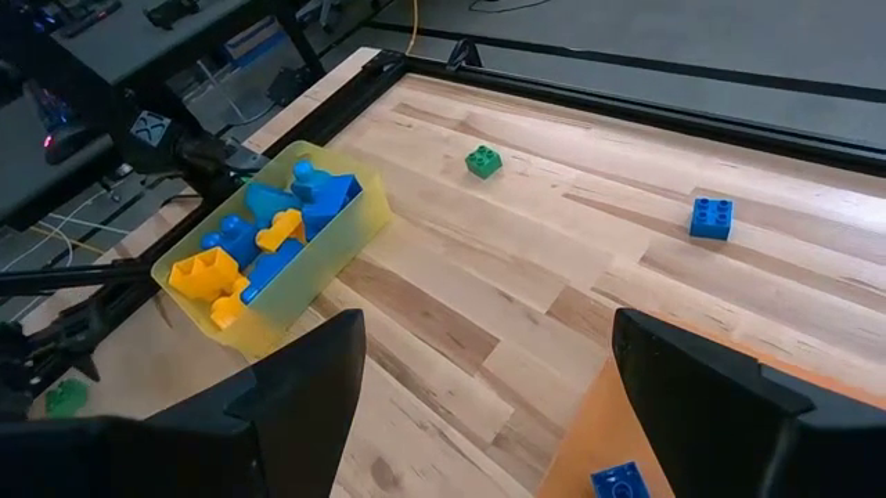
The approach depth from the fingertips to the small blue block at (712, 209) is about 31.2 centimetres.
Compared with the fingertips, the small blue block at (712, 209) sits off to the side by 23.4 centimetres right.
